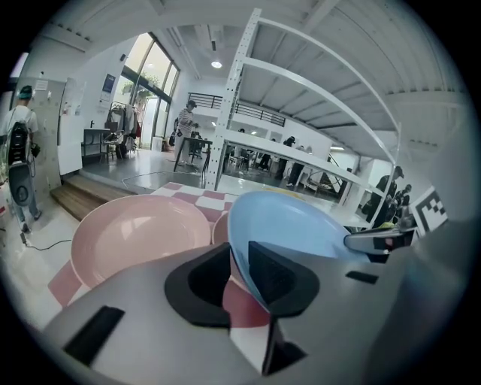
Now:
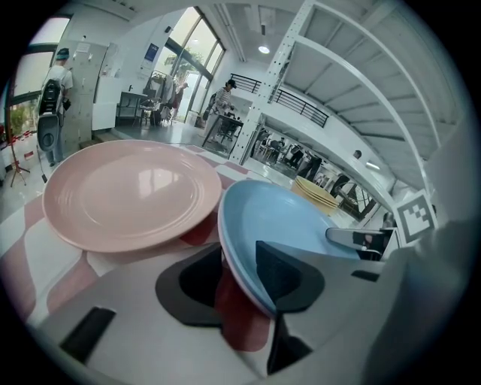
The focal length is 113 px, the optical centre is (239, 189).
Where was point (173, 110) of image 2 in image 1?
[137, 139]
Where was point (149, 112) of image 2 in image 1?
[114, 146]
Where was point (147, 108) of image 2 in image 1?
[112, 142]
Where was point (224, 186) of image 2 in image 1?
[210, 218]
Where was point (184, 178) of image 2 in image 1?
[178, 223]
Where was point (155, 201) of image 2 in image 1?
[165, 250]
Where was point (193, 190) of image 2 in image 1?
[189, 232]
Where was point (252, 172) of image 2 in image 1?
[228, 195]
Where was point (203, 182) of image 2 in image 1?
[194, 223]
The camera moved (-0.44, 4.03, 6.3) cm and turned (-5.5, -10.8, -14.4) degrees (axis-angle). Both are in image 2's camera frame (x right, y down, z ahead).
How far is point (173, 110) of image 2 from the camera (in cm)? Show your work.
Match in image 1: (137, 139)
Lens distortion: too large to triangulate
Estimated depth ≈ 303.0 cm
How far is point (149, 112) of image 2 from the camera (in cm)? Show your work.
Match in image 1: (114, 146)
Lens distortion: too large to triangulate
Estimated depth ≈ 224.1 cm
